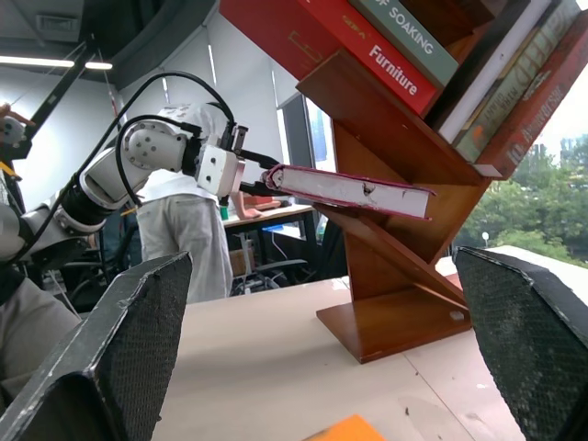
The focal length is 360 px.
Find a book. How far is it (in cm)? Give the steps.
Pixel: (511, 142)
Endpoints: (528, 88), (556, 108)
Size in the image = √((556 - 528)² + (108 - 88)²) = 34 px
True size ≈ 4.0 cm
Depth = focal length × true size / size in the image = 360 × 4.0 / 34 = 42.4 cm
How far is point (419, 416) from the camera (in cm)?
32.9
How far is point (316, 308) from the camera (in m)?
0.590
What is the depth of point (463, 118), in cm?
43.1
